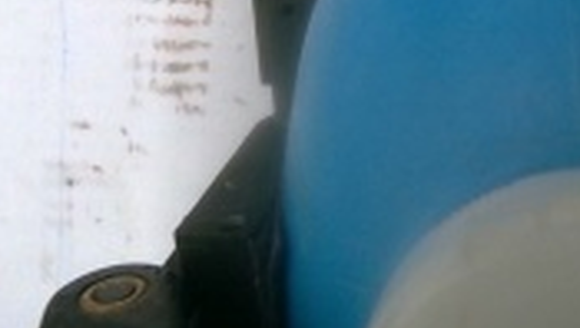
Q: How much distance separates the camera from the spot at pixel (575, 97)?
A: 6.0 cm
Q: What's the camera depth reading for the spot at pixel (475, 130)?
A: 6.2 cm
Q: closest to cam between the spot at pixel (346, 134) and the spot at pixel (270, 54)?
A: the spot at pixel (346, 134)
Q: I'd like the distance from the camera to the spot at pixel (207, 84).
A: 38.9 cm
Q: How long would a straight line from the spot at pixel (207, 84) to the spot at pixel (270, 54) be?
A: 23.9 cm
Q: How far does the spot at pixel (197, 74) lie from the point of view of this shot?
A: 38.9 cm
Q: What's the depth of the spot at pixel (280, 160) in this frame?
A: 8.9 cm
